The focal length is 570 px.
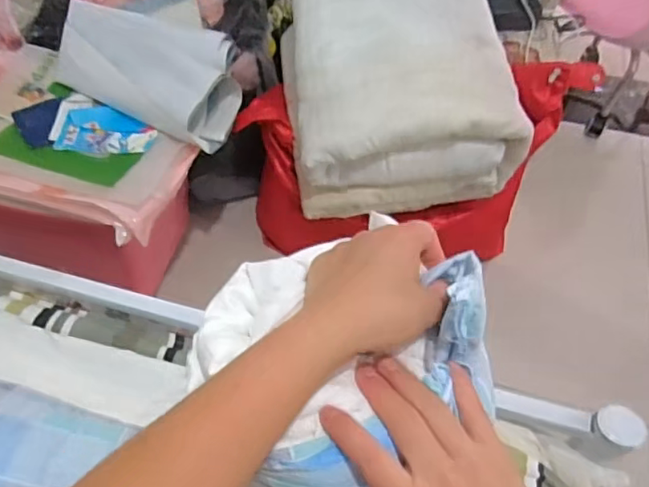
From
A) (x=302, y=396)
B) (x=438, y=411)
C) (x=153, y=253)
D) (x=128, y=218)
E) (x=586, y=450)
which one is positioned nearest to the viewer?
(x=302, y=396)

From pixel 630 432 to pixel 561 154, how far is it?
58.96 inches

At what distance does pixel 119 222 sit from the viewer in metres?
0.95

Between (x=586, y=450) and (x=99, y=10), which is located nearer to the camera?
(x=586, y=450)

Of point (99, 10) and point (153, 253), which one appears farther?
point (153, 253)

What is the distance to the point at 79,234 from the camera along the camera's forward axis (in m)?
1.18

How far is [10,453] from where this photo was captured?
1.538 feet

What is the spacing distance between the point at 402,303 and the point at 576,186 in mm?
1816

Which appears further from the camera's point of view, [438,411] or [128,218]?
[128,218]

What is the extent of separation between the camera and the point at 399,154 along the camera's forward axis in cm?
107.0

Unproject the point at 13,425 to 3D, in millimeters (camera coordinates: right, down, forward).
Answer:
(-294, 171, 485)

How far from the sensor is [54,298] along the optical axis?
31.18 inches

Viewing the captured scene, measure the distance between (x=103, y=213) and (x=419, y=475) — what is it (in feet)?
2.54

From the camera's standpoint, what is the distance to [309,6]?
1117 mm

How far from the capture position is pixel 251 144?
56.42 inches

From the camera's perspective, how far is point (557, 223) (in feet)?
6.58

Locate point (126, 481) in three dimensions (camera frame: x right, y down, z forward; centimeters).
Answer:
(-10.1, 12.2, 26.7)

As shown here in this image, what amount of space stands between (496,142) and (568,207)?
1.05m

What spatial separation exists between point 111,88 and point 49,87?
0.15 meters

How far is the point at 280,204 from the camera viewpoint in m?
1.34

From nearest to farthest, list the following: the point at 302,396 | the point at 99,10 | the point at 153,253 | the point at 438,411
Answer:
the point at 302,396
the point at 438,411
the point at 99,10
the point at 153,253

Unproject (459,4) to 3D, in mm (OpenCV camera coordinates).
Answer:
(236, -434, 1180)

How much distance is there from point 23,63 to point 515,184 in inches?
43.77
